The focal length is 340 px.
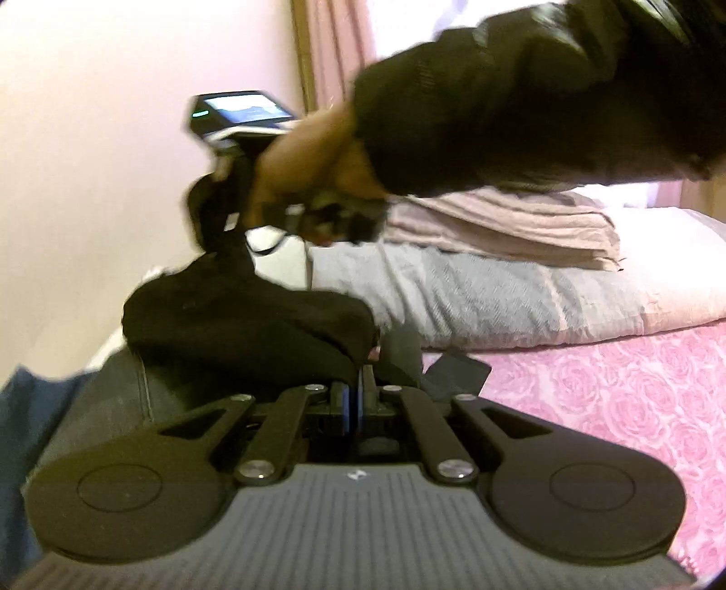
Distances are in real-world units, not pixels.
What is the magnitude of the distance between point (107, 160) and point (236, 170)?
42.4cm

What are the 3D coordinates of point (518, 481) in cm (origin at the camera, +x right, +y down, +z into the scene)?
(3.1, 3.4, 5.5)

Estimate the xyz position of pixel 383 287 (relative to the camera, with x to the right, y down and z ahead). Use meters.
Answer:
(0.053, -0.040, 0.766)

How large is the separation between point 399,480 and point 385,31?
2.126 m

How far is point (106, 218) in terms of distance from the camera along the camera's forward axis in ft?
1.517

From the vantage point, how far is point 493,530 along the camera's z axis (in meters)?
0.045

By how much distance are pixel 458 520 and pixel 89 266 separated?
0.601 meters

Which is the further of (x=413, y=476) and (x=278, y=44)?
(x=278, y=44)

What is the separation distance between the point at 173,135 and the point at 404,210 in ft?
1.935

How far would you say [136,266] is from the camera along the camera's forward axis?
0.546 meters

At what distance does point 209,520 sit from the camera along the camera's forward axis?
46 mm

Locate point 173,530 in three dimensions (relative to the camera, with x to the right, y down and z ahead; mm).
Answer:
(-31, 38, 42)

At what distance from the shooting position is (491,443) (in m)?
0.070

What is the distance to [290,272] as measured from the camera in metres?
0.781

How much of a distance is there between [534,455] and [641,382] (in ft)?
2.713

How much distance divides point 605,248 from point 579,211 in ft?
0.414

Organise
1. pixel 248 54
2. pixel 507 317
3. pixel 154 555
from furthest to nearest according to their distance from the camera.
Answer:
pixel 248 54, pixel 507 317, pixel 154 555

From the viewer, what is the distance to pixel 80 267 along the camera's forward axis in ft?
1.335

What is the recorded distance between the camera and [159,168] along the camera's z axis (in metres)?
0.598

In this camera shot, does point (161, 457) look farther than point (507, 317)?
No

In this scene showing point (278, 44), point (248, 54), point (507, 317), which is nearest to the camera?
point (507, 317)

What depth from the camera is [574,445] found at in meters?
0.062

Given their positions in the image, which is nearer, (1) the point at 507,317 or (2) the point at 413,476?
(2) the point at 413,476
